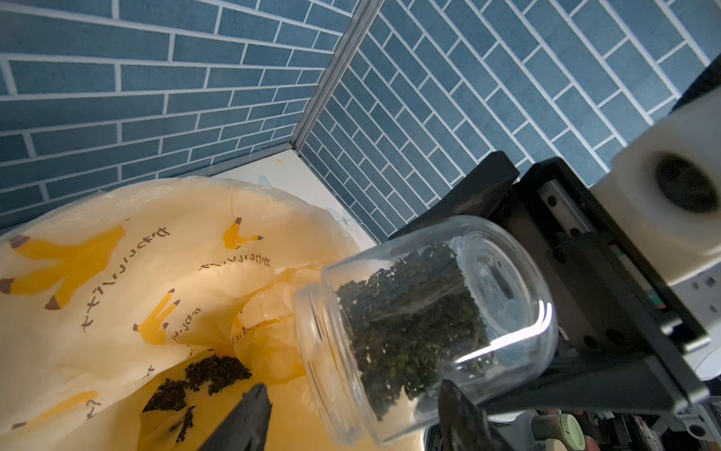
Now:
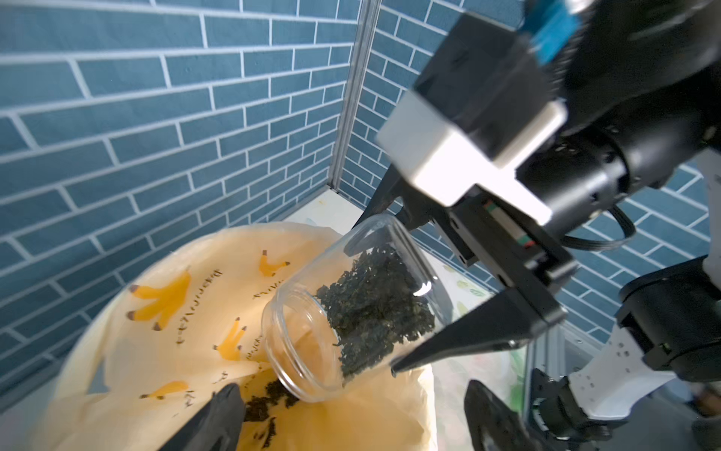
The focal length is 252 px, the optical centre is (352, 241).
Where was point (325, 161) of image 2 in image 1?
[294, 115]
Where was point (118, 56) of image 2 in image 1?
out of view
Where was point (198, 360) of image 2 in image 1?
[111, 349]
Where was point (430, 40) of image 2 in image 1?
[442, 33]
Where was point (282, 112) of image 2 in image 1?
[267, 38]
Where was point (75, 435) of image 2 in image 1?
out of view
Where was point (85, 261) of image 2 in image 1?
out of view
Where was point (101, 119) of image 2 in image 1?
out of view
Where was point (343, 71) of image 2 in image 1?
[344, 22]
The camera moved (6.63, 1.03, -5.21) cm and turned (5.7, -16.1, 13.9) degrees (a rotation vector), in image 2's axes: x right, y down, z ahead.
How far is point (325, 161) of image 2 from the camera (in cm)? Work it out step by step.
In image 1: (294, 115)
Lens distortion: small, but non-square pixels can throw off triangulation
Depth ≈ 82.9 cm
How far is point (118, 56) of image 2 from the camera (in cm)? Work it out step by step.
In image 1: out of view, so can't triangulate
Depth ≈ 29.1 cm
